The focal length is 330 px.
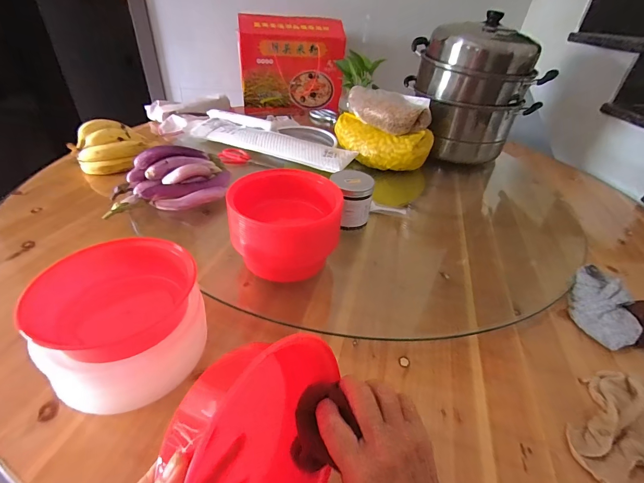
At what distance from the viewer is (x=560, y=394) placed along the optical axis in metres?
0.423

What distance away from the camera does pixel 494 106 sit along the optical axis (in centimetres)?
86.1

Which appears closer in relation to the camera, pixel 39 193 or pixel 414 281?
pixel 414 281

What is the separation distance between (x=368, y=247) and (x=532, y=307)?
290 millimetres

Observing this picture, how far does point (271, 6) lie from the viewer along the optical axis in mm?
1532

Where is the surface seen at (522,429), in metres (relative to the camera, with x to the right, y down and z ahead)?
(0.235, 0.220, 0.385)

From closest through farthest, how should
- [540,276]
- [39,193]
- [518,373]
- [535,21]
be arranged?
[518,373]
[540,276]
[39,193]
[535,21]

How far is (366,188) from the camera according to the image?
1.966 ft

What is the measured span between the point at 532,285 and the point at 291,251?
1.410 ft

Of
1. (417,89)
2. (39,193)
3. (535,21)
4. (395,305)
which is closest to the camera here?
(395,305)

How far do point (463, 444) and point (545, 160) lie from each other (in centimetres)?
99.9

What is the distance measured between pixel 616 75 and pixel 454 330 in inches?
38.43

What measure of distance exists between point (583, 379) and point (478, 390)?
15.5 cm

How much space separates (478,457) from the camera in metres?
0.356

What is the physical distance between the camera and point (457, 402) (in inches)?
15.97

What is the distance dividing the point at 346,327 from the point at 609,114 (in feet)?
3.381

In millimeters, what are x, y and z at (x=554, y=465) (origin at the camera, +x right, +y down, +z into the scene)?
(252, 243, 355)

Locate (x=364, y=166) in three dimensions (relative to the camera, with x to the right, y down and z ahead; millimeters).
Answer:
(114, -198, 870)

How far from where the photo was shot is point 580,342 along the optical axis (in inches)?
19.42

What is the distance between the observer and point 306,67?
120.4cm

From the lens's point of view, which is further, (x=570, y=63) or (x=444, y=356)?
(x=570, y=63)

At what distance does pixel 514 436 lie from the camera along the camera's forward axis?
14.87 inches

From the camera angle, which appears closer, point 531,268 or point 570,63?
point 531,268
